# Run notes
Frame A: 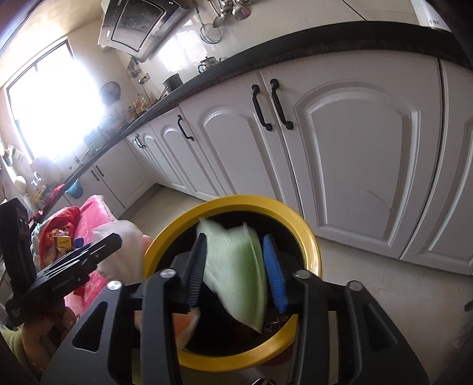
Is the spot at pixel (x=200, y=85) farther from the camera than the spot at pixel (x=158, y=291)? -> Yes
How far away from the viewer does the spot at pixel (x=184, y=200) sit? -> 146.1 centimetres
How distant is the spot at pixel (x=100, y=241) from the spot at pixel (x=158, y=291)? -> 14.5 centimetres
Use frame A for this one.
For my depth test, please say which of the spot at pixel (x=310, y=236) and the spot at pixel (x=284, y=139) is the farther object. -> The spot at pixel (x=284, y=139)
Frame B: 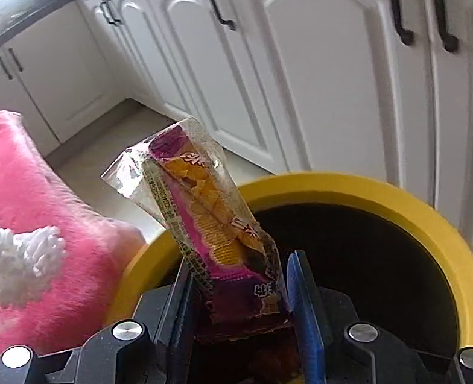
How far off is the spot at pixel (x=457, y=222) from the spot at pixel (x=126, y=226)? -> 50.7 centimetres
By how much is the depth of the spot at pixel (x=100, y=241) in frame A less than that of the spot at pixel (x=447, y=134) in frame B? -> 29.7 centimetres
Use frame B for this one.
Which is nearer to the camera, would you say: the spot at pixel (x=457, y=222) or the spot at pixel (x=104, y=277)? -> The spot at pixel (x=104, y=277)
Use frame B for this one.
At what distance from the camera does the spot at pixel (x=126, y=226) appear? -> 33.2 centimetres
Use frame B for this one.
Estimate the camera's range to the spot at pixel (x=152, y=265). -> 30.0 centimetres
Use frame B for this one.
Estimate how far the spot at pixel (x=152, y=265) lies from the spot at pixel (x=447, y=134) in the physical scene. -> 41.4 centimetres
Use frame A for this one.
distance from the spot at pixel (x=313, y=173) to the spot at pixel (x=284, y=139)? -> 12.1 centimetres
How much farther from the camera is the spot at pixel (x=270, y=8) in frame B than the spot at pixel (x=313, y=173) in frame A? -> 11.0 centimetres
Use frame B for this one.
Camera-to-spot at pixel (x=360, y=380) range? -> 7.0 centimetres
